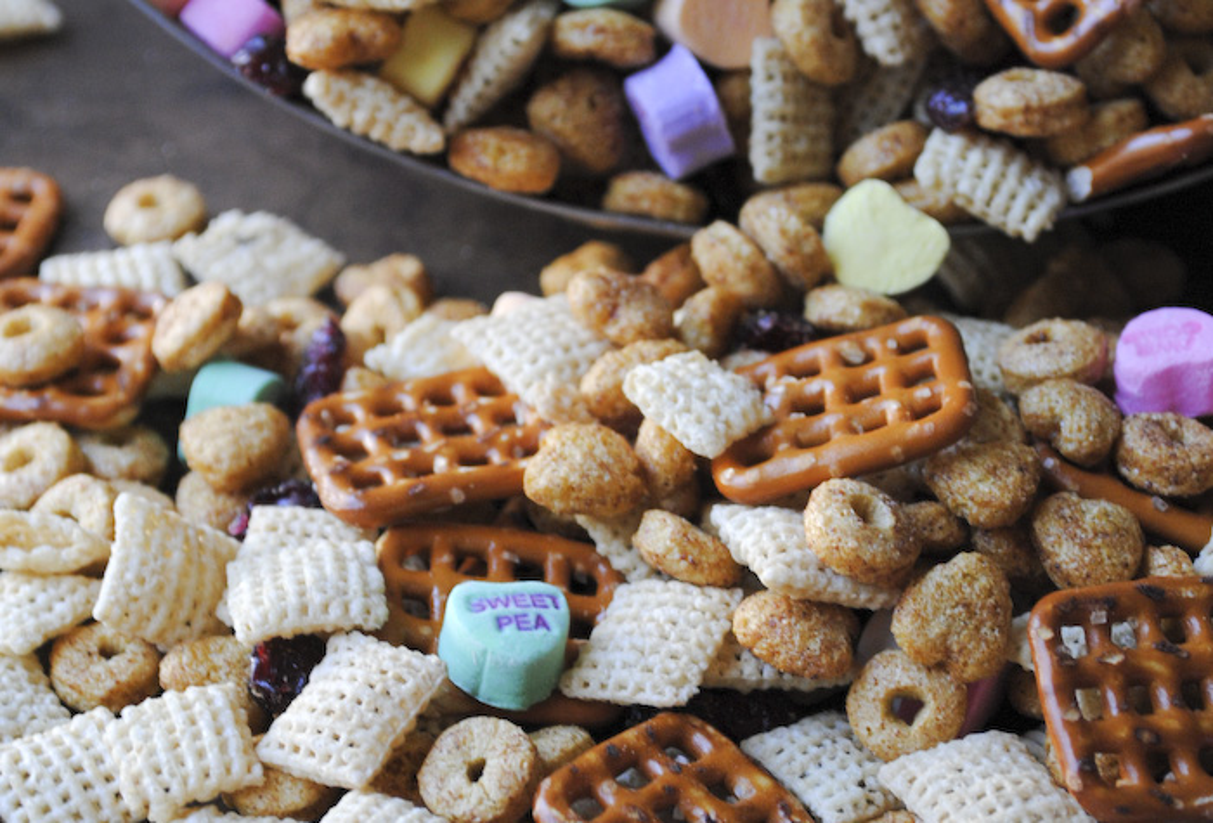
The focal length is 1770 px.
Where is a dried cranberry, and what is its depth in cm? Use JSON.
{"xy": [773, 331], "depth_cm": 22.9}
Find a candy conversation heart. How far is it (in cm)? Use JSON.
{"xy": [505, 640], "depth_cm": 19.6}
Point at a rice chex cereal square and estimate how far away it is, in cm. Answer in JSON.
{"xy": [352, 711], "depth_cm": 19.3}
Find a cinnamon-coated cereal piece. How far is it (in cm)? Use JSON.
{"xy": [797, 635], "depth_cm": 19.8}
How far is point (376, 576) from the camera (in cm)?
20.8
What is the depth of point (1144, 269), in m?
0.261
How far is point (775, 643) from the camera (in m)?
0.199
